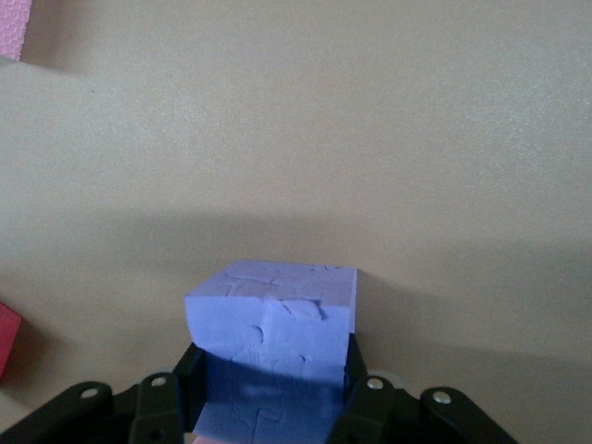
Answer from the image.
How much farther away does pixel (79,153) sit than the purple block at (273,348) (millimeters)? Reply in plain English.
My estimate is 75mm.
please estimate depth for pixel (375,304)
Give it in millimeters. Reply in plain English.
177mm.
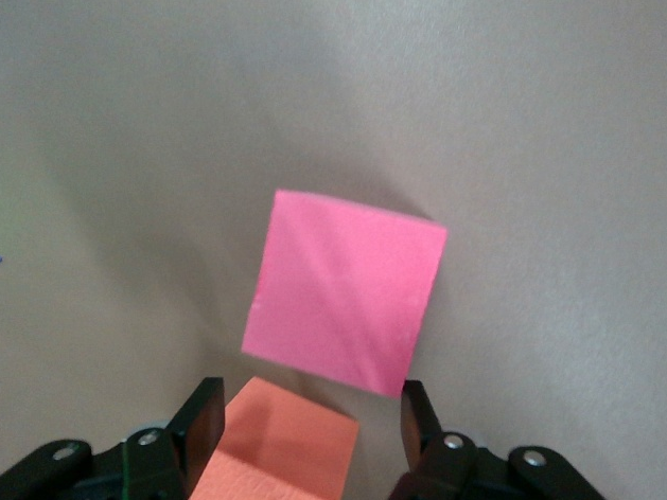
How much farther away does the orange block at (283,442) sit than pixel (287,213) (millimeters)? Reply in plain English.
My estimate is 35mm.
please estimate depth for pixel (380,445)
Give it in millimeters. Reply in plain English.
205mm.
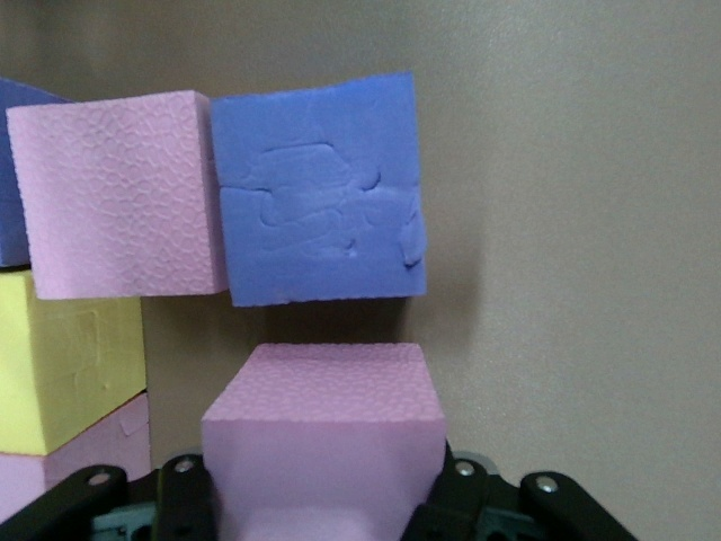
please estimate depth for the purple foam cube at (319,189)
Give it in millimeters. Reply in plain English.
125mm.
